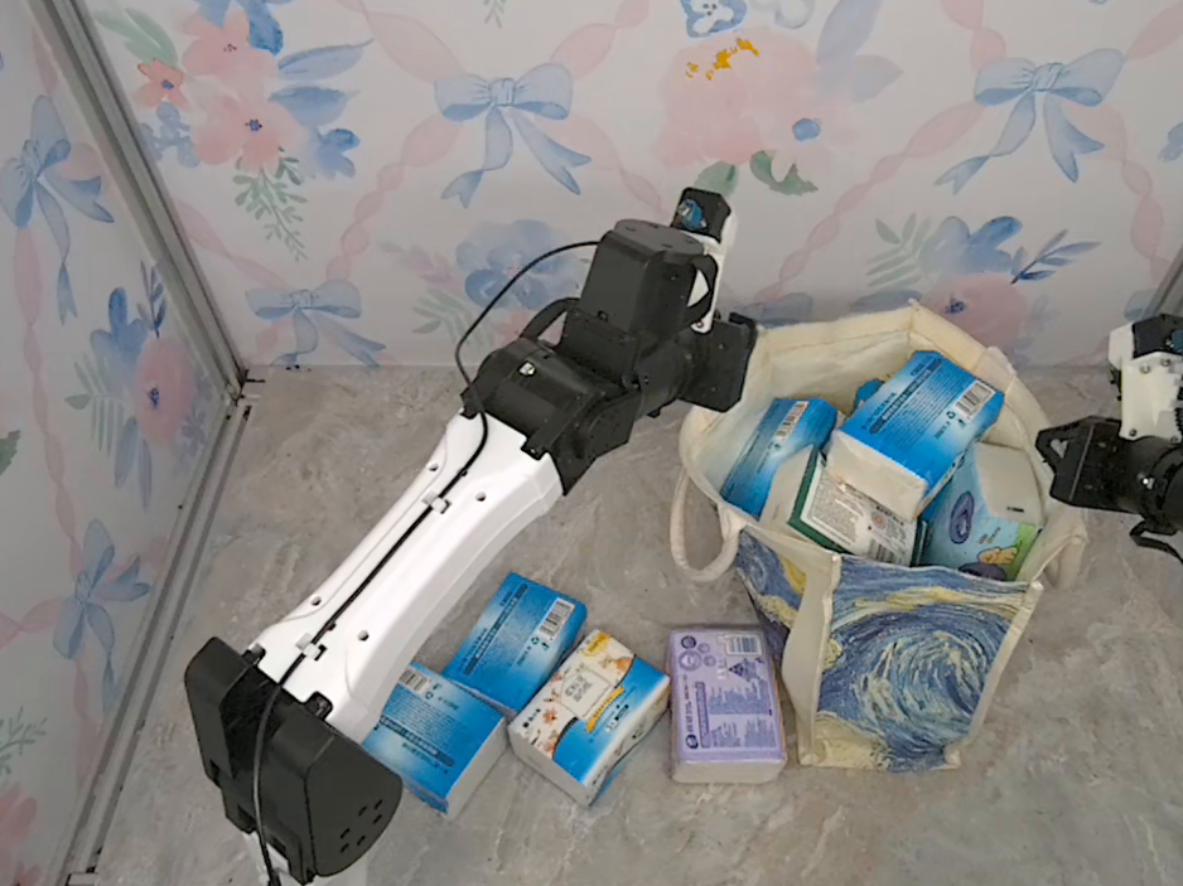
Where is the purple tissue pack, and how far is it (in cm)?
(723, 668), 91.1 cm
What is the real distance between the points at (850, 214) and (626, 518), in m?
0.442
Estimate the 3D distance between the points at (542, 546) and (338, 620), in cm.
59.4
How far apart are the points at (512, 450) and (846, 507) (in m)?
0.406
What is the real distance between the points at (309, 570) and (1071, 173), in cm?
95.8
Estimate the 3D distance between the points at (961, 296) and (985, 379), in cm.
40.0
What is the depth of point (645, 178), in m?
1.050
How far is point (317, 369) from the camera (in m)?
1.259
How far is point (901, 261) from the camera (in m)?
1.147
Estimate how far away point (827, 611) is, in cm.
76.3
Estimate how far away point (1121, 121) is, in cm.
100.3
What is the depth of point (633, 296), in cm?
54.6
